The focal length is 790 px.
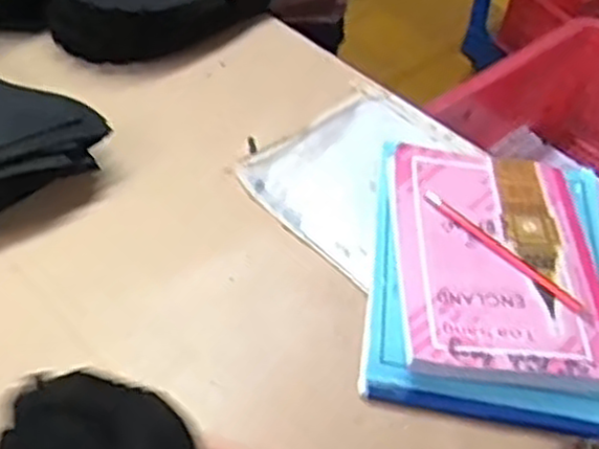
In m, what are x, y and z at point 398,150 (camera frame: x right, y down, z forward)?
(0.094, -0.072, 0.791)

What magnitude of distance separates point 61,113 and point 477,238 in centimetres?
39.7

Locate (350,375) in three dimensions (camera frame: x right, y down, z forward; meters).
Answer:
(0.039, 0.121, 0.649)

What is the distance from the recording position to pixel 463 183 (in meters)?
0.774

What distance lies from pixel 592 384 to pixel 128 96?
52.2 cm

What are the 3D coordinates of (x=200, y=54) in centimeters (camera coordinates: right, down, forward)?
(-11.5, -19.5, 90.8)

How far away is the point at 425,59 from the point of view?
205.9 centimetres

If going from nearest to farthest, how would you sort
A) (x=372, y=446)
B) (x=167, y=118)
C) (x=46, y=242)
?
(x=372, y=446)
(x=46, y=242)
(x=167, y=118)

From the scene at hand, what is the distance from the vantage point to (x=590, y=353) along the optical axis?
65.3 centimetres

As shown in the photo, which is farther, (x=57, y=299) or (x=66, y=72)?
(x=66, y=72)

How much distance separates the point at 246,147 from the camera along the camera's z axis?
32.17 inches

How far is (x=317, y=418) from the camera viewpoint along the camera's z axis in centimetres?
62.4

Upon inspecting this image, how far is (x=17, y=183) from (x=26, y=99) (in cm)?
9.0

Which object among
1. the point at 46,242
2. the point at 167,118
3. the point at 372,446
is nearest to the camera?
the point at 372,446

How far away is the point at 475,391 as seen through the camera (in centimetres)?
64.1

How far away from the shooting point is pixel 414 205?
0.752 metres

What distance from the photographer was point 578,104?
1.232 metres

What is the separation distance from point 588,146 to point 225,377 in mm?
843

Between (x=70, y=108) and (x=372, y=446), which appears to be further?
(x=70, y=108)

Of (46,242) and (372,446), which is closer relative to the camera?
(372,446)

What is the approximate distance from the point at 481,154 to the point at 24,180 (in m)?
0.445

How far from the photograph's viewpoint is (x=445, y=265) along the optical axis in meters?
0.705

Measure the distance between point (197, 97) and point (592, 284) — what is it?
43.9 cm
